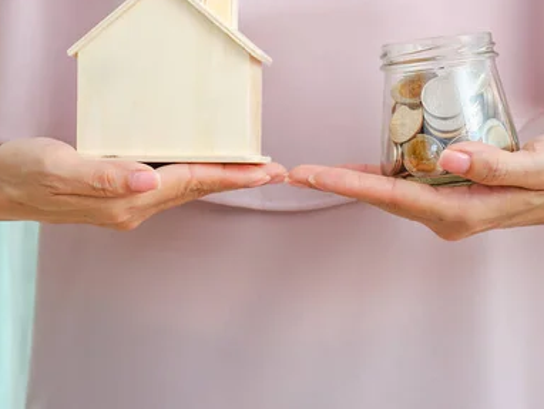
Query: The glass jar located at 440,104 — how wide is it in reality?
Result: About 87 mm.
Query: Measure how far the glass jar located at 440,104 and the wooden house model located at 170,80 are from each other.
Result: They're about 157 mm apart.
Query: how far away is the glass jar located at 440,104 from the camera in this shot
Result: 679 mm or so.
